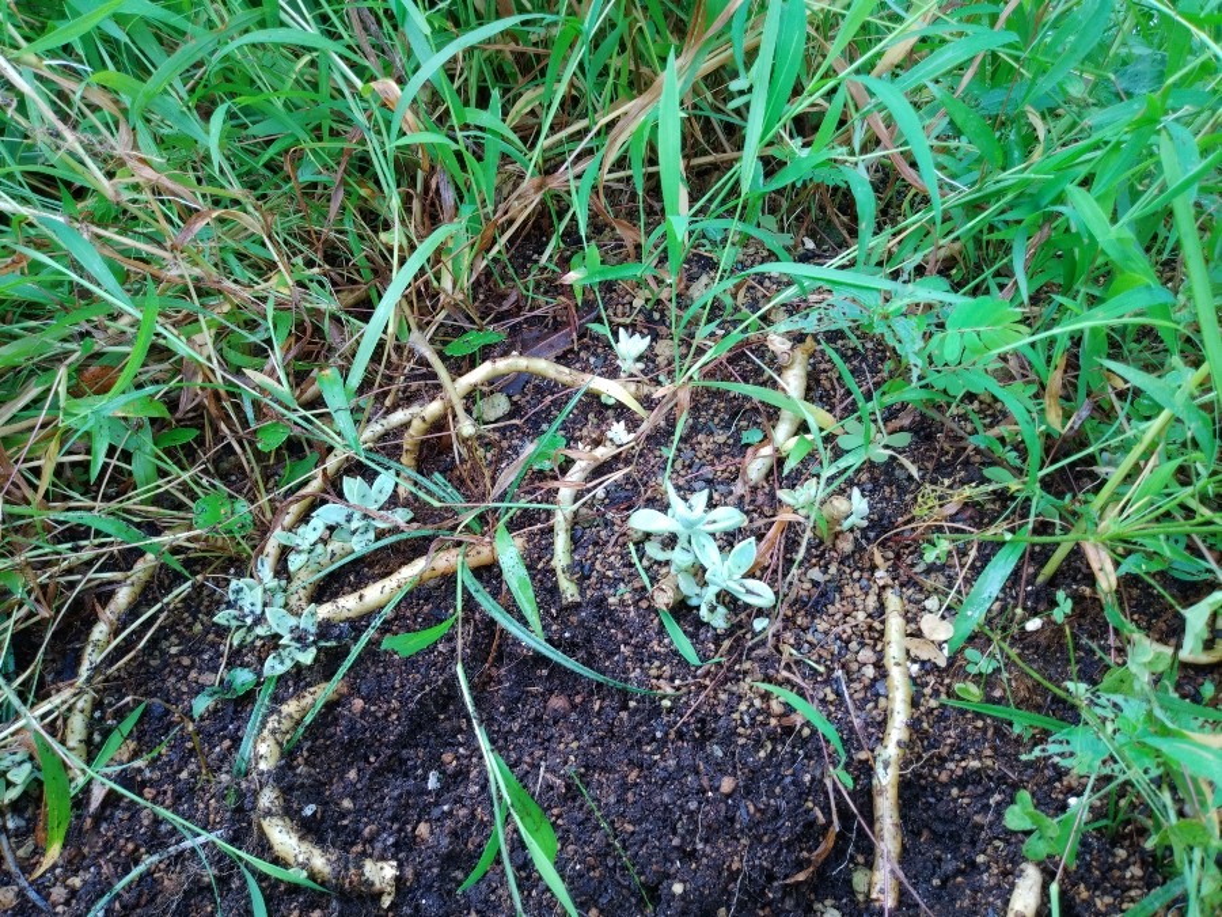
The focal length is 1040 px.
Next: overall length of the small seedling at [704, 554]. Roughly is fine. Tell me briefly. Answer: 3 inches, roughly.
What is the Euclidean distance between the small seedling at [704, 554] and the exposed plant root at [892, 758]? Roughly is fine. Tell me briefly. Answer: Straight line: 6 inches.
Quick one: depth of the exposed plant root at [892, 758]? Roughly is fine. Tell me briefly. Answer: That's 21 inches.
